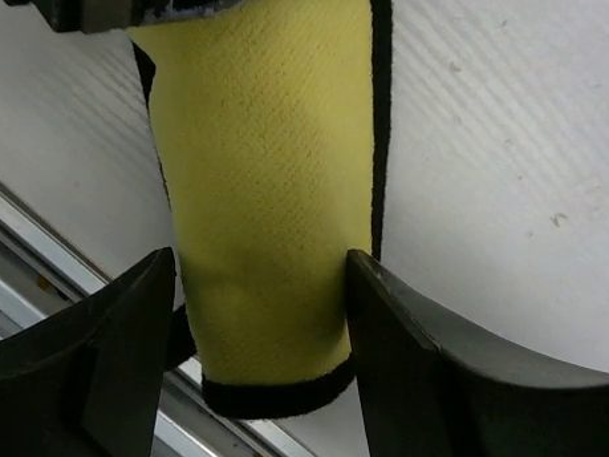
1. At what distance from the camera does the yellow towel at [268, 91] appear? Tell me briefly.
4.9in, roughly.
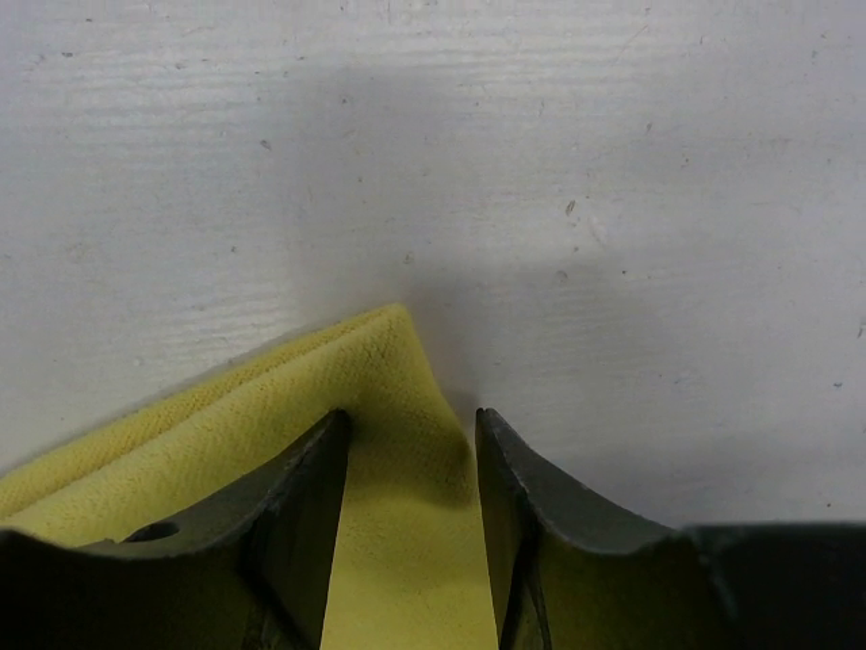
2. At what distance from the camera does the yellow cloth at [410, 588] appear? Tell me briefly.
6.8in, roughly.
